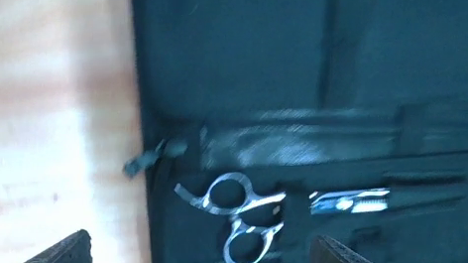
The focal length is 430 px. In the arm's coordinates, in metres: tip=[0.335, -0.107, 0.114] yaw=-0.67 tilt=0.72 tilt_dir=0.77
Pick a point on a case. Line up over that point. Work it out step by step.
Case: at (331, 80)
Where the gripper would land: (181, 192)
Error right in the image: about 0.083 m
Error up in the image: about 0.064 m
Image right, in the arm's axes = (cos(yaw), sin(yaw)) = (cos(-0.67), sin(-0.67)) = (0.784, -0.621)
Image up, in the arm's axes = (-sin(yaw), cos(yaw)) = (0.621, 0.784)
Move = error right * image right + error up * image up = 0.083 * (0.784, -0.621) + 0.064 * (0.621, 0.784) = (0.105, -0.001) m
Target = tip + move = (0.335, -0.107) + (0.105, -0.001) = (0.440, -0.108) m
Length of the move = sqrt(0.105^2 + (-0.001)^2) = 0.105 m
Already lined up (within 0.02 m)? 0.105 >= 0.02, so no
